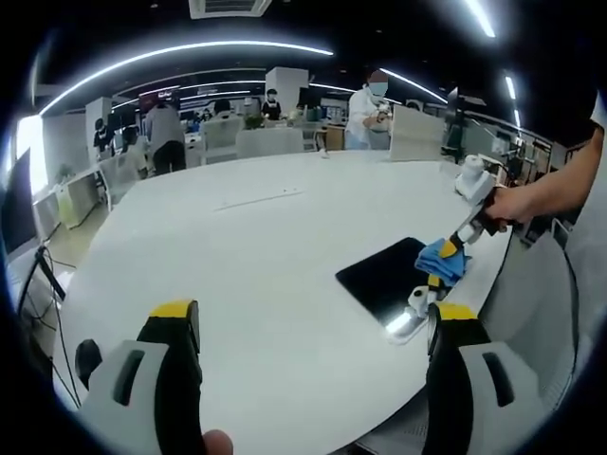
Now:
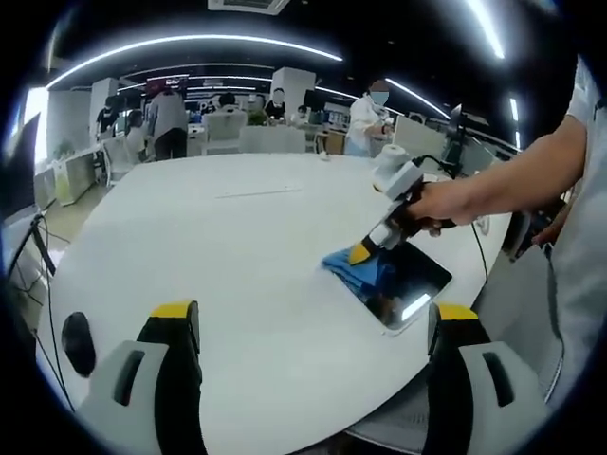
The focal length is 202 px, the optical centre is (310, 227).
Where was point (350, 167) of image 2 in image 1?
[352, 163]
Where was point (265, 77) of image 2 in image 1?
[258, 79]
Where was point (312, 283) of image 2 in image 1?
[315, 294]
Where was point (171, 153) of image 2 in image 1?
[170, 165]
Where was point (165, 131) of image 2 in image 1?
[161, 144]
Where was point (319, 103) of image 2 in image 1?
[314, 100]
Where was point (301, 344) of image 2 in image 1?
[305, 359]
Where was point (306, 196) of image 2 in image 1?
[308, 198]
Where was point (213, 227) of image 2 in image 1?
[214, 241]
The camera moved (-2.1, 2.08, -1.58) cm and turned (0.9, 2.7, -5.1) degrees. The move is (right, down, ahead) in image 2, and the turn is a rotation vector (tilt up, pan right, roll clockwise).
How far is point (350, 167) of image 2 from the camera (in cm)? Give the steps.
Same point in image 1: (352, 163)
Lens distortion: small
Corrected for the turn = (352, 163) rotated by (-0.9, -2.7, 5.1) degrees = (347, 171)
Shift in y = 171 - 167 = 4 px, too small to triangulate
Depth ≈ 128.5 cm
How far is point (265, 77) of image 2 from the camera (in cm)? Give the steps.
Same point in image 1: (258, 79)
Lens distortion: too large to triangulate
Depth ≈ 403.0 cm
